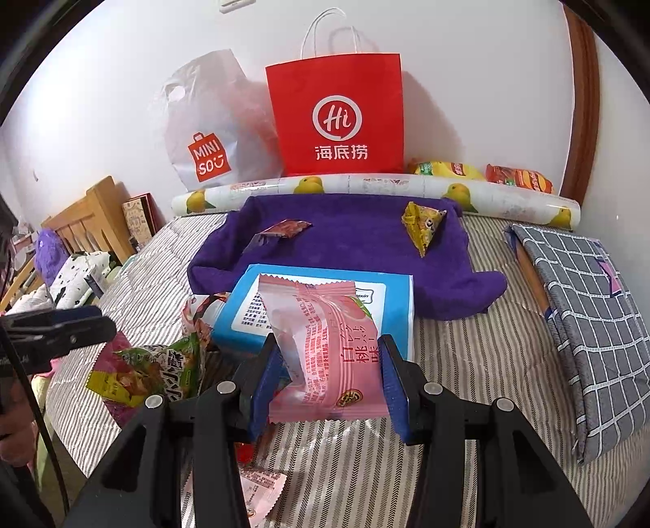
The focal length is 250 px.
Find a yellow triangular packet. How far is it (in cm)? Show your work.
Location: (423, 221)
Edges: (401, 218), (434, 234)
Span in the image = √((434 − 401)² + (234 − 218)²) = 37 px
Real span ≈ 4.8 cm
Depth = focal length × real span / span in the image = 250 × 4.8 / 37 = 32.4 cm
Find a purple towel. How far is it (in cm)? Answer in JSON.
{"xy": [358, 240], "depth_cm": 34.7}
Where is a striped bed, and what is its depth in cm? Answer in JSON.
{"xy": [467, 366], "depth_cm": 19.4}
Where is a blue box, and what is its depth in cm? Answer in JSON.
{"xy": [398, 301], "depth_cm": 18.5}
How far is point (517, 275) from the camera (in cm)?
26.9
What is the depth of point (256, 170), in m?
0.444
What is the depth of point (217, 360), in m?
0.222
